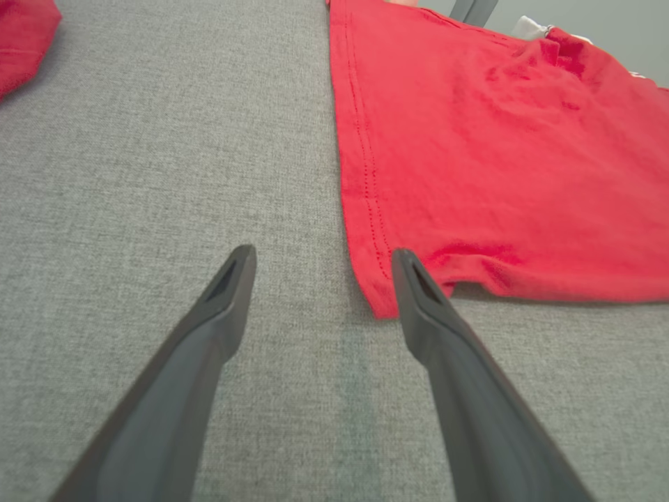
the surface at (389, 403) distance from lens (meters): 0.121
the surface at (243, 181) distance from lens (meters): 0.145
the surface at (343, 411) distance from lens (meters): 0.116
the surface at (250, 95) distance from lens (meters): 0.174
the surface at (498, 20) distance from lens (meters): 0.598
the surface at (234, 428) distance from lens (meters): 0.105
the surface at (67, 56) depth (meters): 0.158
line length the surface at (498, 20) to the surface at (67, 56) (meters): 0.690
